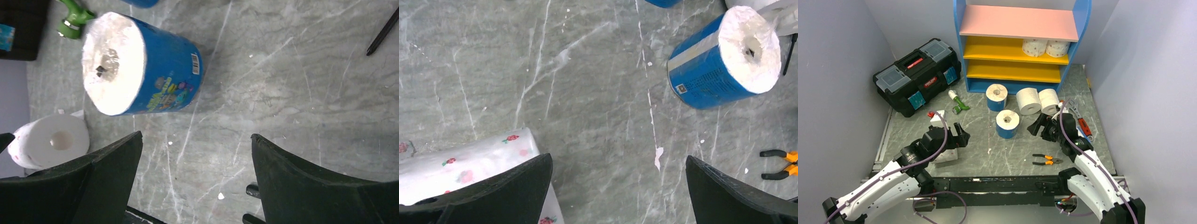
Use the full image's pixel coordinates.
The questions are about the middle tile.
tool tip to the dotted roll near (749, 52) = 0.224 m
